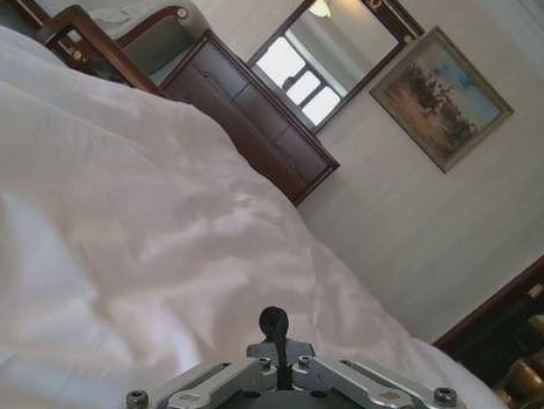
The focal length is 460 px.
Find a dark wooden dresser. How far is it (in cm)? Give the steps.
Location: (211, 80)
Endpoints: (185, 59), (314, 188)
Span in the image = √((314 − 185)² + (188 − 59)²) = 182 px
Actual span ≈ 111.6 cm
Distance from the camera = focal length × actual span ÷ span in the image = 460 × 111.6 ÷ 182 = 282.1 cm
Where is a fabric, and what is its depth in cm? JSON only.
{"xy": [81, 244], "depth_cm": 31.7}
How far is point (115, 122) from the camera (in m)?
0.543
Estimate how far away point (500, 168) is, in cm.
324.6
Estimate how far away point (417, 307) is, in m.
3.504
